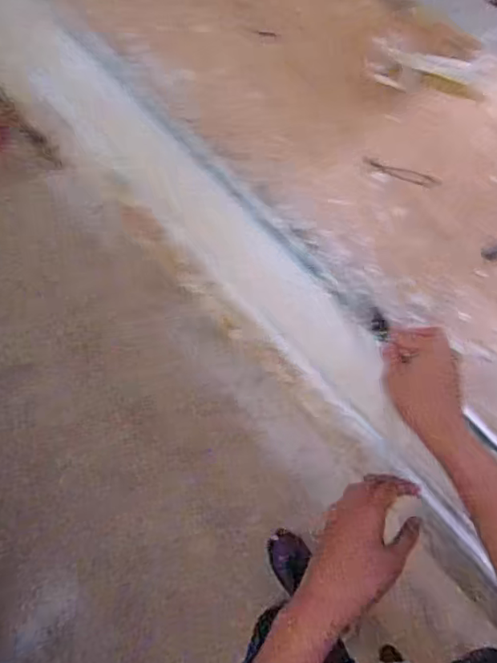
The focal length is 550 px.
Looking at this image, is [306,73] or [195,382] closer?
[306,73]

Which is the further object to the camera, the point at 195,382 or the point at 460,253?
the point at 195,382

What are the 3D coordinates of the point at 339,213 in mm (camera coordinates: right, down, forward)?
(131, -169, 764)

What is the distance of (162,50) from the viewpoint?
86.2cm

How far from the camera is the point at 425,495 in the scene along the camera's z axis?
0.61m

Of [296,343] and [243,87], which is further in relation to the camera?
[243,87]

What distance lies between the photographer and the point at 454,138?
30.27 inches

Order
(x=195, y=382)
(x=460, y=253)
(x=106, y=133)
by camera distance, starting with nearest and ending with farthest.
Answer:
(x=460, y=253) < (x=106, y=133) < (x=195, y=382)

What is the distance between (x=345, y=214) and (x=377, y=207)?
4.8 centimetres

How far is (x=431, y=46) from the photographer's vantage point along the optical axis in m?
0.90

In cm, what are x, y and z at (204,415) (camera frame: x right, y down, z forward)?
(-11.8, 23.5, 163.1)

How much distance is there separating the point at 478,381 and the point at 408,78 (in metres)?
0.48

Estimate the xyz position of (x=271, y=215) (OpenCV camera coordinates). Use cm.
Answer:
(3.1, -15.3, 71.3)

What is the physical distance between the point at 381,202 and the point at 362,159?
74 mm

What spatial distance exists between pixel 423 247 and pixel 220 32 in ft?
1.60

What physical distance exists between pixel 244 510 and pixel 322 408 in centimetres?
95.3

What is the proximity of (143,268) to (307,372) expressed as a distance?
1117 millimetres

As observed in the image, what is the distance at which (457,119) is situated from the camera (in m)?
0.78

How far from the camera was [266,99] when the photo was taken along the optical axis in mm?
840

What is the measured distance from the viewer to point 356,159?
30.65 inches

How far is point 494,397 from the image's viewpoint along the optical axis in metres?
0.67

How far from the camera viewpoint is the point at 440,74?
0.80 meters

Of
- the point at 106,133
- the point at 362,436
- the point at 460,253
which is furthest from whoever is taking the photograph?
the point at 106,133
